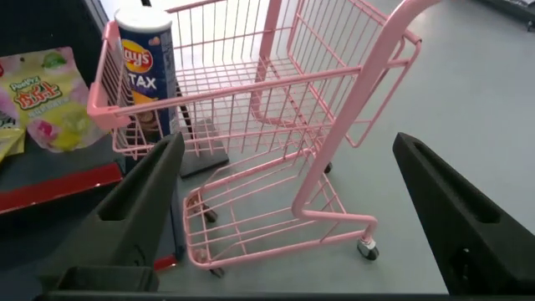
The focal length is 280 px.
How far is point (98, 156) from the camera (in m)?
0.586
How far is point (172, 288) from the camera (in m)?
0.886
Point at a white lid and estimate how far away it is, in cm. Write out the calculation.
Location: (142, 19)
Endpoints: (115, 20), (171, 20)
Span in pixels = 171 - 115 = 56 px
Real span ≈ 6.5 cm
Distance = focal length × real span / span in pixels = 280 × 6.5 / 56 = 32.5 cm
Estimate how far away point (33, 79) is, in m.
0.510
